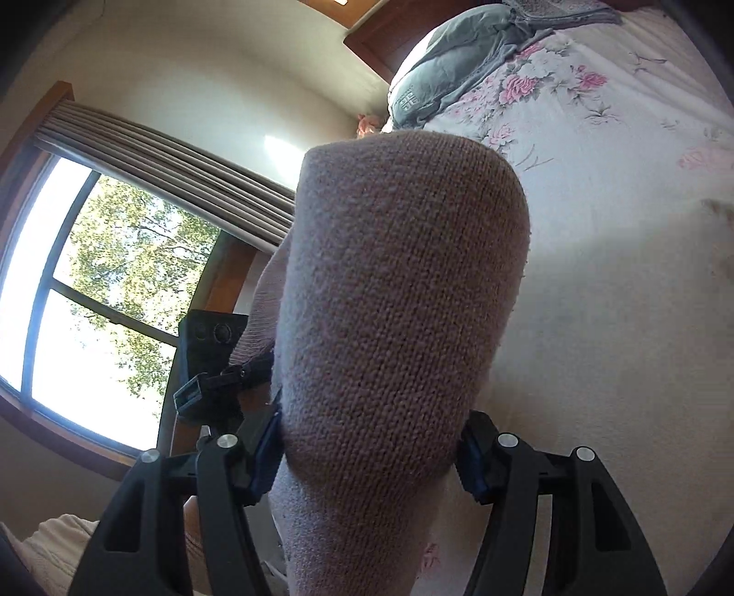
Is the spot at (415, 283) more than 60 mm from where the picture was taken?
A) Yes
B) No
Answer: A
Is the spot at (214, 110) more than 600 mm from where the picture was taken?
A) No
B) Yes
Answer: B
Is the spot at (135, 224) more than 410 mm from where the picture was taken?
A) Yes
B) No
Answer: A
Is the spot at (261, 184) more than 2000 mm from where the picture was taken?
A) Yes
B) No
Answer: B
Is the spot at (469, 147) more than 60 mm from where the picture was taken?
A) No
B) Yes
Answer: B
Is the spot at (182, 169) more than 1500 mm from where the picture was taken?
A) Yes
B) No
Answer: B
